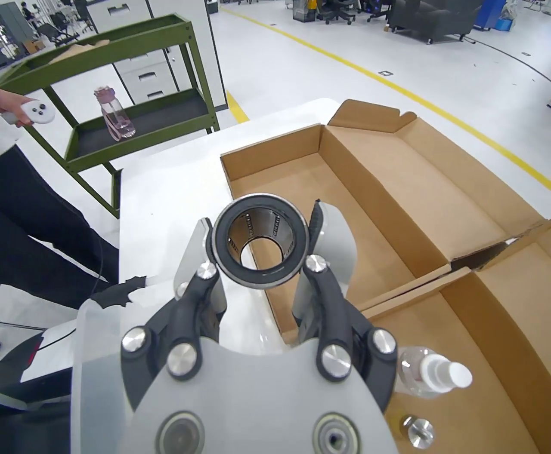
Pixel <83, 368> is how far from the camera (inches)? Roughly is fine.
About 7 inches
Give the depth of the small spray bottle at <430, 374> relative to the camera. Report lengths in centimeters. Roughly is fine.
About 13 centimeters
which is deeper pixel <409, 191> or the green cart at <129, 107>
The green cart at <129, 107>
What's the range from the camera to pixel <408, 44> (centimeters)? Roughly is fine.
About 269 centimeters
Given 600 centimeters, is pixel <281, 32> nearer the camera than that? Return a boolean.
True
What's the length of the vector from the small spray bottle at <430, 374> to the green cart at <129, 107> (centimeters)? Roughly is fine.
About 139 centimeters
